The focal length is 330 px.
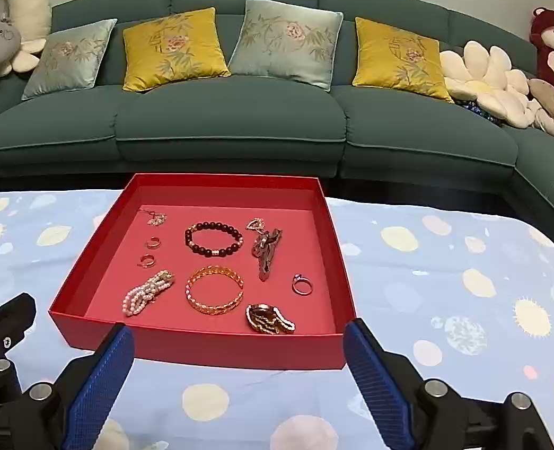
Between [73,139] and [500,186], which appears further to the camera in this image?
[500,186]

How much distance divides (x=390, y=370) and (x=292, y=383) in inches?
6.94

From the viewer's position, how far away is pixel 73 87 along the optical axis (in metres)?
1.087

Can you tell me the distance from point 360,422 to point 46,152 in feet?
3.744

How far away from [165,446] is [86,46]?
1.492 meters

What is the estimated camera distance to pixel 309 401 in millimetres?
220

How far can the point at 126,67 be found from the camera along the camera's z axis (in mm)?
1138

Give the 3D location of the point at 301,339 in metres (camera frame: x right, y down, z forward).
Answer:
(0.018, 0.079, 0.216)

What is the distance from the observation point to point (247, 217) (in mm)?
411

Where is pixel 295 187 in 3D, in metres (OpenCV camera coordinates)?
(0.024, -0.048, 0.414)

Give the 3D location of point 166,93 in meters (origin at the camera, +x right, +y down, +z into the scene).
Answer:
(-0.357, -0.441, 0.978)

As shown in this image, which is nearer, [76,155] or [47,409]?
[47,409]

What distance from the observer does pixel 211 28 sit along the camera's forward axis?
1.194m

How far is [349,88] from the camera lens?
3.775ft

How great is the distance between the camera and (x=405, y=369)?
7.8cm

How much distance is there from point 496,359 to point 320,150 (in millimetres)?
779

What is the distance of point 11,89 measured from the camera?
40.43 inches

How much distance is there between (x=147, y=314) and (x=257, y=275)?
117mm

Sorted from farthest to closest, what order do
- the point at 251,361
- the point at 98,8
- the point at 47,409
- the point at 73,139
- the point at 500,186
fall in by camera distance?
the point at 98,8 → the point at 500,186 → the point at 73,139 → the point at 251,361 → the point at 47,409

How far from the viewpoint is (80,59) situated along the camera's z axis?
1.072 meters

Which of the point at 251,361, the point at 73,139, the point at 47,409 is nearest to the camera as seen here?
the point at 47,409

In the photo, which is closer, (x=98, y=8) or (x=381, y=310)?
(x=381, y=310)

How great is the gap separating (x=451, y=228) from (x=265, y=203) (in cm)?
27.1
